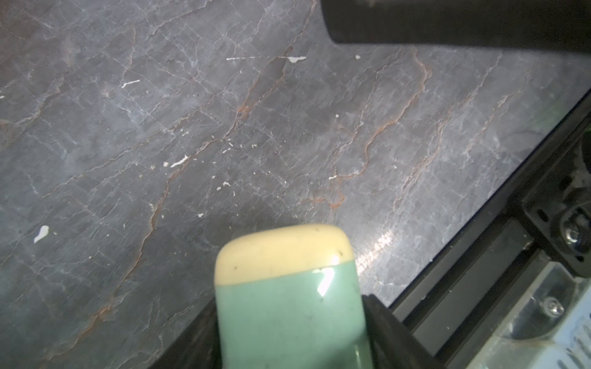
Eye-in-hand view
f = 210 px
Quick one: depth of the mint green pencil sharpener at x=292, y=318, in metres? 0.068
